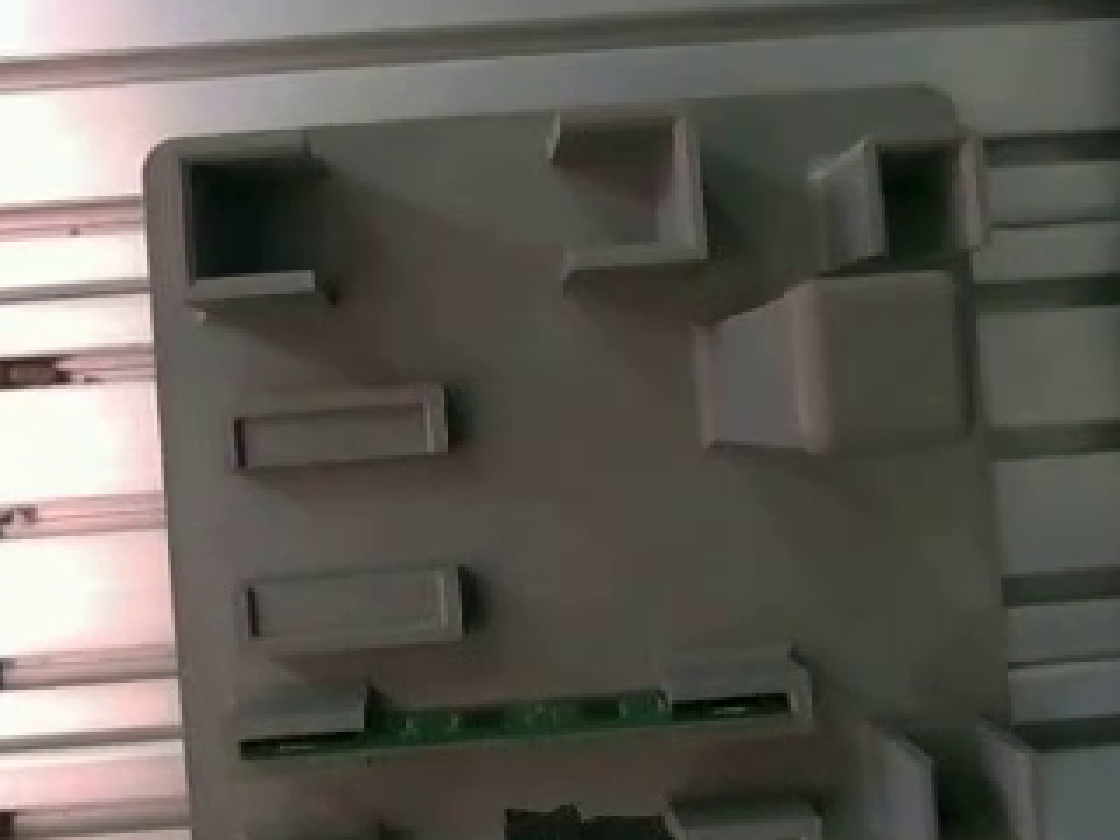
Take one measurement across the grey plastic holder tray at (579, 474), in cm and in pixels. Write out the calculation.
Physical span ≈ 21.4 cm
Opposite edges: (174, 541), (987, 475)
Span in pixels = sqrt((987 - 174)^2 + (541 - 475)^2) = 816 px
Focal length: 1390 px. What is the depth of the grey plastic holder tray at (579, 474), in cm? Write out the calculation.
Depth = focal length * physical span / span in pixels = 1390 * 21.4 / 816 = 36.5 cm
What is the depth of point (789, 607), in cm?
36.3
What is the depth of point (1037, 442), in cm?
37.3
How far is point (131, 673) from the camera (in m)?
0.37
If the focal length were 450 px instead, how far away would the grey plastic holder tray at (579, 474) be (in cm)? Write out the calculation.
Depth = focal length * physical span / span in pixels = 450 * 21.4 / 816 = 11.8 cm
